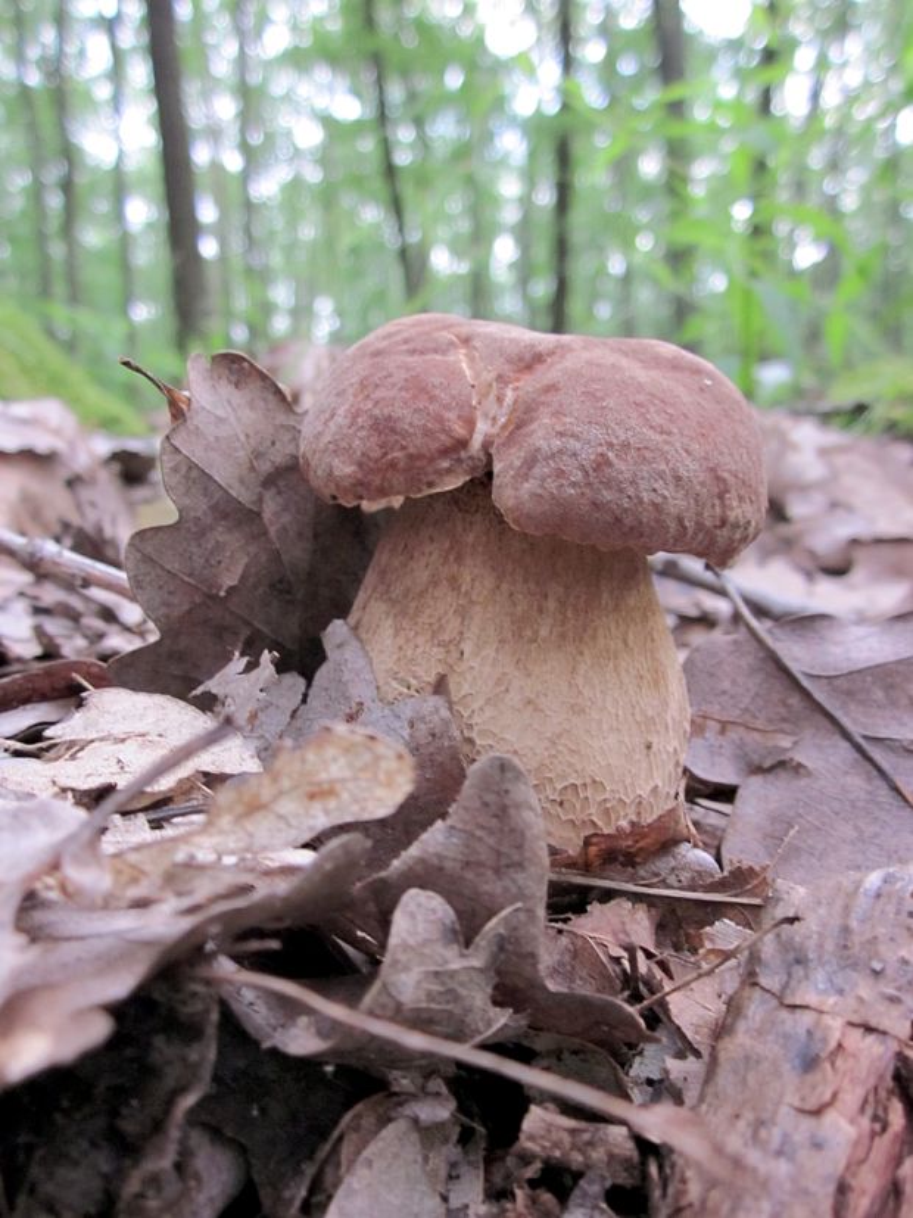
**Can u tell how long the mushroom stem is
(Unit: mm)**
79 mm

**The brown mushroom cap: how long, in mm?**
82 mm

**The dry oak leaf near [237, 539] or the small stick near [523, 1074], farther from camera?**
the dry oak leaf

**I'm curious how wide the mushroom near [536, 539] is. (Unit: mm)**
82 mm

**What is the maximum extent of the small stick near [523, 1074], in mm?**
74 mm

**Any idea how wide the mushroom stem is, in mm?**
49 mm

